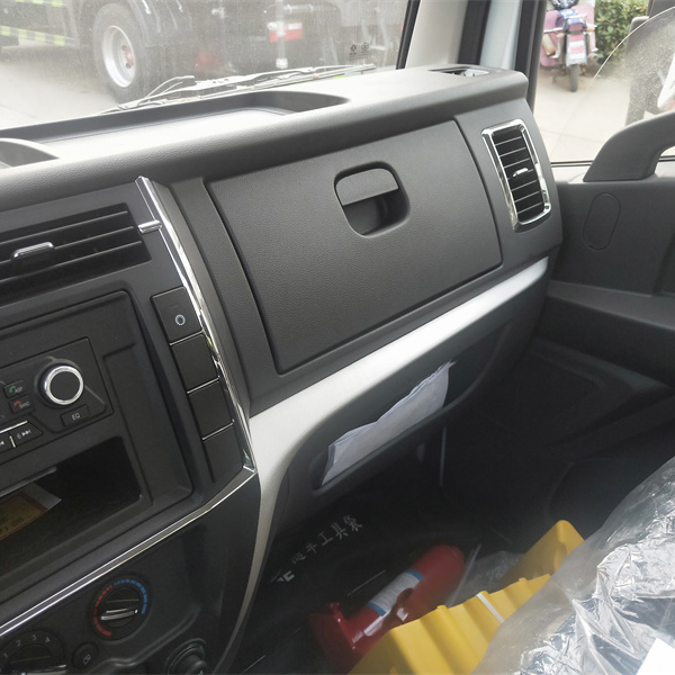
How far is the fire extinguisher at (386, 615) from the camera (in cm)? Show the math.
Endpoints: (319, 647), (465, 562)
Actual size ≈ 27.6 cm
Apparent size = sqrt((465 - 319)^2 + (647 - 562)^2) = 169 px
Focal length ≈ 650 px
Depth = focal length * actual size / apparent size = 650 * 27.6 / 169 = 106.2 cm
